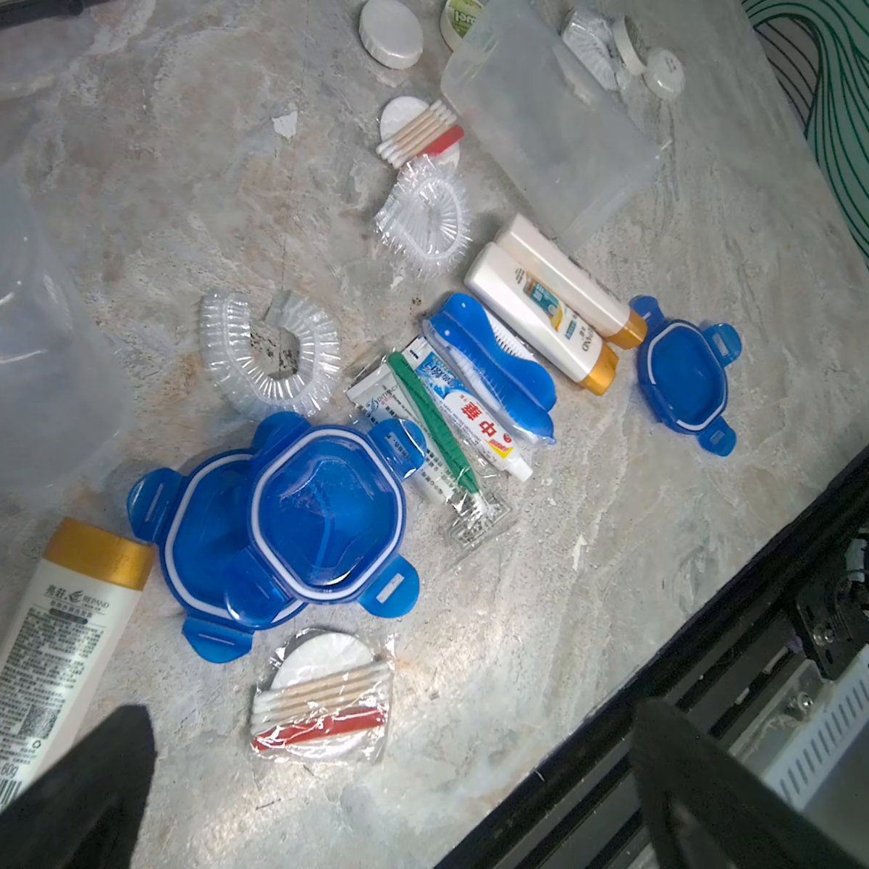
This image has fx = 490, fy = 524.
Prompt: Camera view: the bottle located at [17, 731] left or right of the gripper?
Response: Left

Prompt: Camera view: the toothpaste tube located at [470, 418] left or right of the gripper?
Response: Right

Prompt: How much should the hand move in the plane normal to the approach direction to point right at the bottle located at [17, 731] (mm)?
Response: Left by 146 mm, down by 93 mm

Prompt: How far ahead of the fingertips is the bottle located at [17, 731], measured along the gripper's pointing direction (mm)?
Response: ~60 mm

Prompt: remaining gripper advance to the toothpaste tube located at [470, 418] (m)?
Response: ~0.212 m

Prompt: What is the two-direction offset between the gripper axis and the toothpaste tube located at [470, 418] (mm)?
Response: Right by 49 mm, down by 35 mm

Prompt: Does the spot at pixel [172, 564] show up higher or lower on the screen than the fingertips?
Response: Higher

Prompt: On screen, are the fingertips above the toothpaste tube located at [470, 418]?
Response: No

